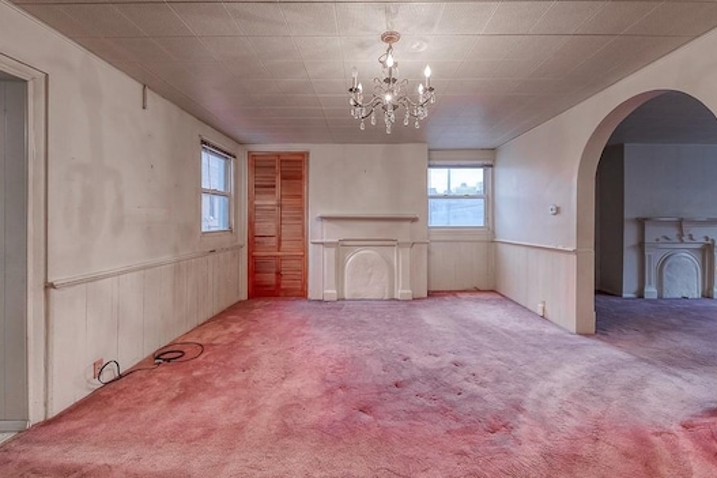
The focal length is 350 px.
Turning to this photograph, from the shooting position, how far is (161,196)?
336 cm

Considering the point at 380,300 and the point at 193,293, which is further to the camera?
the point at 380,300

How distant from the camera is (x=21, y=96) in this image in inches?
80.3

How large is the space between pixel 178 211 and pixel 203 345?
137cm

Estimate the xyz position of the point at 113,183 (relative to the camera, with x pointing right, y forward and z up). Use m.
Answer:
(-1.88, 2.72, 0.44)

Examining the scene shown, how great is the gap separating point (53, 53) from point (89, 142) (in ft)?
1.83

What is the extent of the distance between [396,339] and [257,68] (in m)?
2.76

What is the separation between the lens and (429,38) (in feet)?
7.25

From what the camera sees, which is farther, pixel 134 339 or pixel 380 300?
pixel 380 300

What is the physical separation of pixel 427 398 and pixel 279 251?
3.64m

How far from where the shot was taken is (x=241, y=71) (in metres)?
2.75

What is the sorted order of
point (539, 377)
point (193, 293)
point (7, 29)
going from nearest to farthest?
point (7, 29) → point (539, 377) → point (193, 293)

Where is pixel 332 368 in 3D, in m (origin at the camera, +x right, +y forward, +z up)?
(-0.20, 2.89, -1.03)

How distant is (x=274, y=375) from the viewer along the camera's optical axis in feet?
9.10

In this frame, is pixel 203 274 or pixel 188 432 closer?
pixel 188 432

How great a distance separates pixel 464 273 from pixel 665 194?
11.3ft

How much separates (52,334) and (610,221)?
715 centimetres

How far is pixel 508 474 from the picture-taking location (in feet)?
5.51

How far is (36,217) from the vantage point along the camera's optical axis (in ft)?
6.92

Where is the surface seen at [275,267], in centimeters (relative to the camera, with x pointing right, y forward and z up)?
(-128, 552, -43)

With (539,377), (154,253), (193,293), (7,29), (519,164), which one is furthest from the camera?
(519,164)

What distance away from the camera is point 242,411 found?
2.25m

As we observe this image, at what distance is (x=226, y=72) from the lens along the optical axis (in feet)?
9.10
